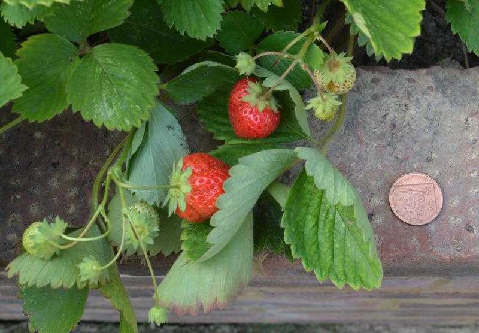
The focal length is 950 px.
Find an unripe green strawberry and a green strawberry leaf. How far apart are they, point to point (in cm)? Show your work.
Unripe green strawberry: pixel (141, 226), depth ≈ 33.4 cm
Green strawberry leaf: pixel (330, 236), depth ≈ 34.9 cm
Difference in the image plane ≈ 6.8 cm
Depth difference = 34.9 − 33.4 = 1.5 cm
Distance = √(difference in the image plane² + depth difference²) = √(6.8² + 1.5²) = 7.0 cm
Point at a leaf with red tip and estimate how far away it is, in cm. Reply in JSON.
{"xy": [209, 276], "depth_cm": 34.6}
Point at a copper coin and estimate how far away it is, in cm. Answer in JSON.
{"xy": [415, 199], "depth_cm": 38.1}
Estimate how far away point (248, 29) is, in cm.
37.4
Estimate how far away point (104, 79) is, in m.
0.351
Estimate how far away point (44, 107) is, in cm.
35.5
